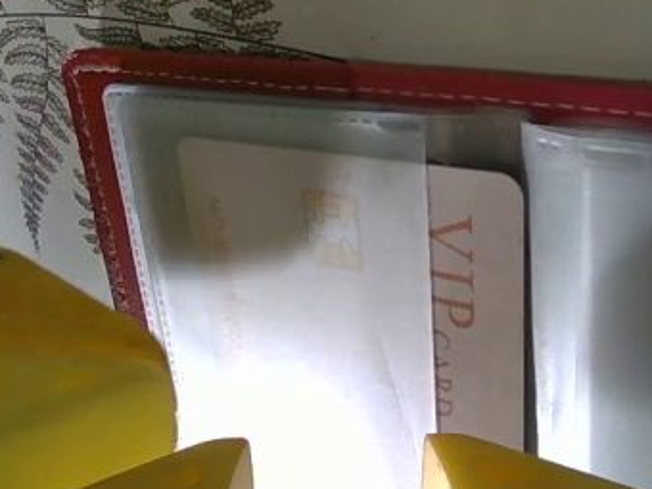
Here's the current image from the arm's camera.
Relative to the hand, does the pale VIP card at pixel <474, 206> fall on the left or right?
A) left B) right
B
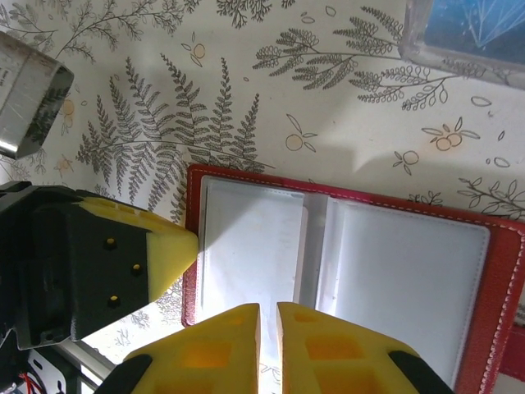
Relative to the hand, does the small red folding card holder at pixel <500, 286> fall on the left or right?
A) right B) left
A
